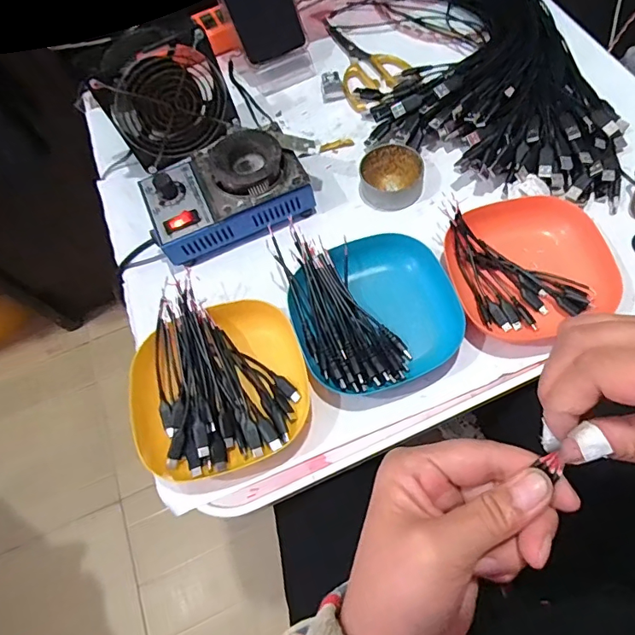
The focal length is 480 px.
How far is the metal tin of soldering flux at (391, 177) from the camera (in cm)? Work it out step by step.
Edge pixels: (391, 143), (391, 211)
True size ≈ 7.0 cm
Size in pixels = 211 - 143 = 68 px
Depth = focal length * true size / size in pixels = 480 * 7.0 / 68 = 49.4 cm
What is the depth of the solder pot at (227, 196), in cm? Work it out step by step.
Edge pixels: (151, 234), (305, 169)
True size ≈ 16.4 cm
Size in pixels = sqrt((305 - 151)^2 + (234 - 169)^2) = 167 px
Depth = focal length * true size / size in pixels = 480 * 16.4 / 167 = 47.1 cm
